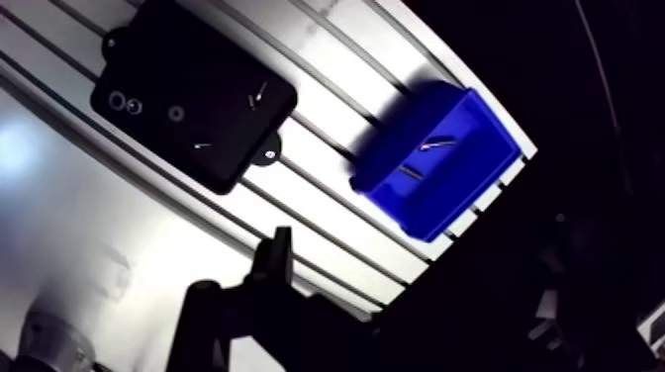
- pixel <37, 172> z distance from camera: 39.9 cm.
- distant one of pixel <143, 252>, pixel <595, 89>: Pixel <595, 89>.
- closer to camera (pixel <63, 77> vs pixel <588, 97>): Pixel <63, 77>.
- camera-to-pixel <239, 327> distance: 12.5 cm.
